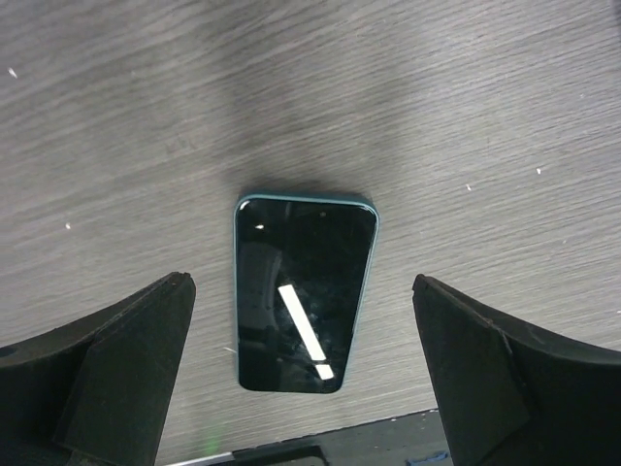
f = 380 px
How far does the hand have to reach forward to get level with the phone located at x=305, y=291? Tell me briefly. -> 0.028 m.
